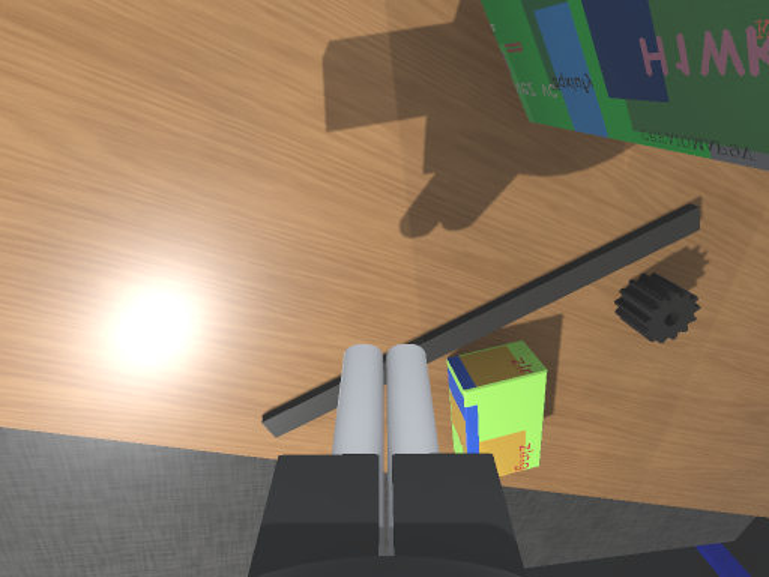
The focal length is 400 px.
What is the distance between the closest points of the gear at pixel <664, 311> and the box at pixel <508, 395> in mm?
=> 50 millimetres
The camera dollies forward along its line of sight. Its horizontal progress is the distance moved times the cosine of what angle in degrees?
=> 60 deg
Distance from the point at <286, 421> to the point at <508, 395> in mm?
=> 105 millimetres
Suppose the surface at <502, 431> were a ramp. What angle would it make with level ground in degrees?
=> 0 deg
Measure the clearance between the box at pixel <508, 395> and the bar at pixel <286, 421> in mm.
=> 6 millimetres
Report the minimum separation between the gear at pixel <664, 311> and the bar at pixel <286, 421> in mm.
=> 13 millimetres
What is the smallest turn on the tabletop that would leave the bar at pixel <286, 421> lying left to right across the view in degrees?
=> 25 deg
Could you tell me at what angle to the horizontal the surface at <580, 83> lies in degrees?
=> 90 deg
